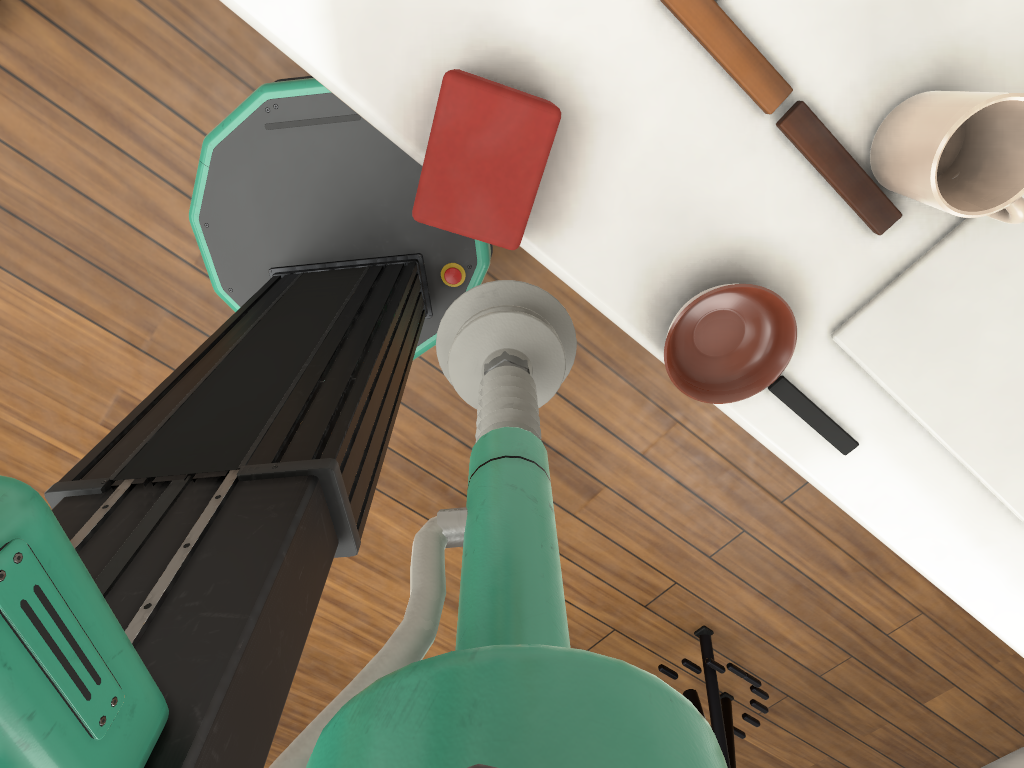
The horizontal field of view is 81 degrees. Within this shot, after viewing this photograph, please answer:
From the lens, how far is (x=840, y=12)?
0.412 meters

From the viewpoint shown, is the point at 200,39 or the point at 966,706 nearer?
the point at 200,39

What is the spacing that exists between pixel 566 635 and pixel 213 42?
141.9 centimetres

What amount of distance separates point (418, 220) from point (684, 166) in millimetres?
210

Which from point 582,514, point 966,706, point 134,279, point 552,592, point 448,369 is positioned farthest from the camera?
point 966,706

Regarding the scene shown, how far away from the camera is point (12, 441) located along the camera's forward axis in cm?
160.1

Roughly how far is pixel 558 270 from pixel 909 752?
290.2cm

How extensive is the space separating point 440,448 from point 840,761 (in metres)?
2.174

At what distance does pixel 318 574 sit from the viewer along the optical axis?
53.2 centimetres

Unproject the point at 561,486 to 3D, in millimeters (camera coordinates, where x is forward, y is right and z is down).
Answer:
(1708, 142, 294)

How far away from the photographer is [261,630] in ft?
1.371

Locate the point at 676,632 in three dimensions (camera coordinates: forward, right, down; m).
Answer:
(2.015, 0.557, 0.842)

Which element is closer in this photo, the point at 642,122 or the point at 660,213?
the point at 642,122

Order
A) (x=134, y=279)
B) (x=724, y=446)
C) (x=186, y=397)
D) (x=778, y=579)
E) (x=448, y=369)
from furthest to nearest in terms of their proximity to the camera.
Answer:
(x=778, y=579) > (x=724, y=446) > (x=134, y=279) > (x=186, y=397) > (x=448, y=369)

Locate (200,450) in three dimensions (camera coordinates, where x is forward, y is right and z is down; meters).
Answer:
(0.598, -0.313, 0.067)

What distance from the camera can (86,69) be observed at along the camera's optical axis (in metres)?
1.186

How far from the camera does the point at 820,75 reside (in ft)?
1.413

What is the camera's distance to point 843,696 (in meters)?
2.199

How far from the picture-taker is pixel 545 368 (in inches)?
6.95

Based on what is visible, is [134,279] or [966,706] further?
[966,706]

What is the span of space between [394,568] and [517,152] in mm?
1667

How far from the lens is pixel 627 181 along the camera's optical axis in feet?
1.522

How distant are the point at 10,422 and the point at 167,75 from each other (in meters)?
1.033
